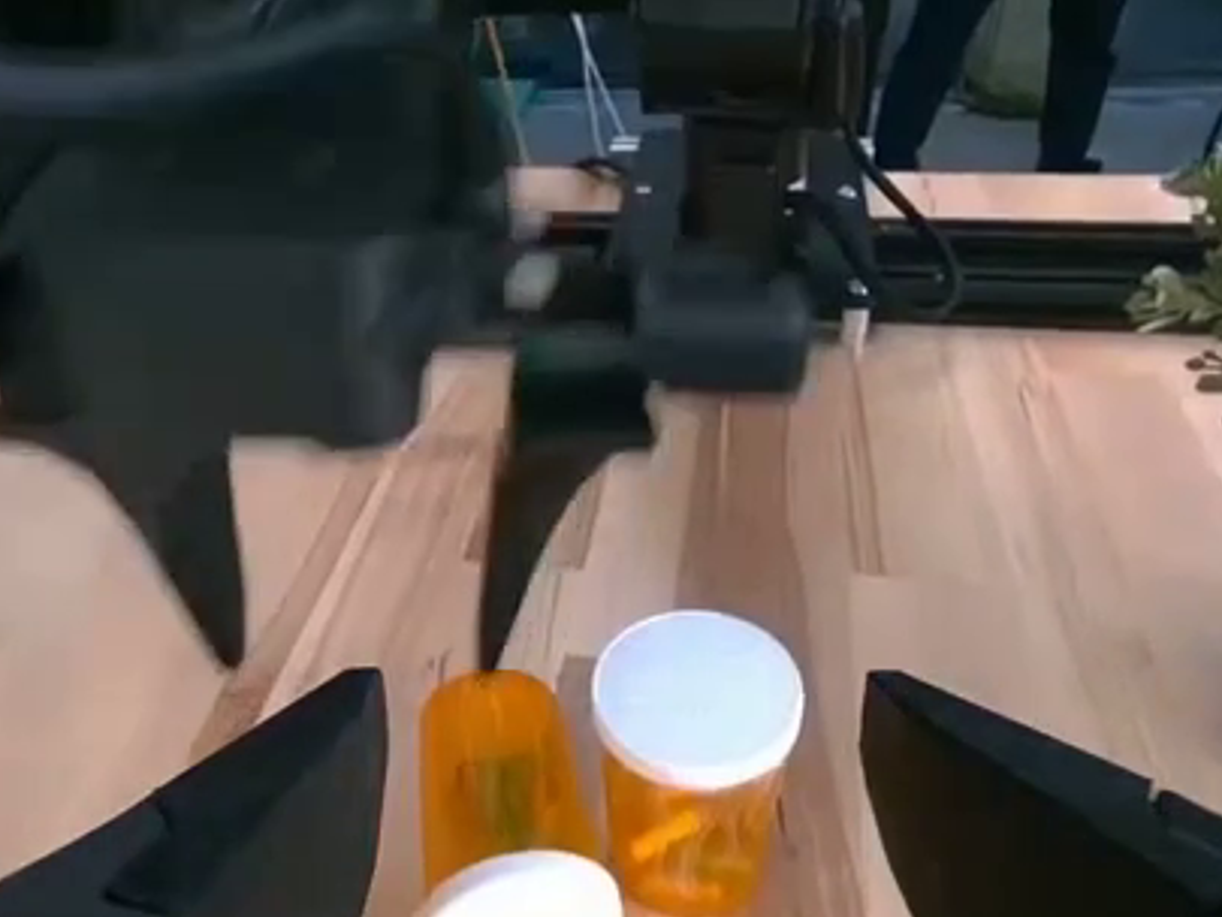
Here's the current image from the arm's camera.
> Give me the longest visible dimension of the pill bottle at (698, 683). Use centimeters. Format: JSON
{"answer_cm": 7.3}
> Looking at the pill bottle at (698, 683), how wide is it? Use centimeters. Format: JSON
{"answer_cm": 3.7}
> What's the camera depth reading for the pill bottle at (698, 683)? Use centimeters. Format: JSON
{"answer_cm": 21.1}
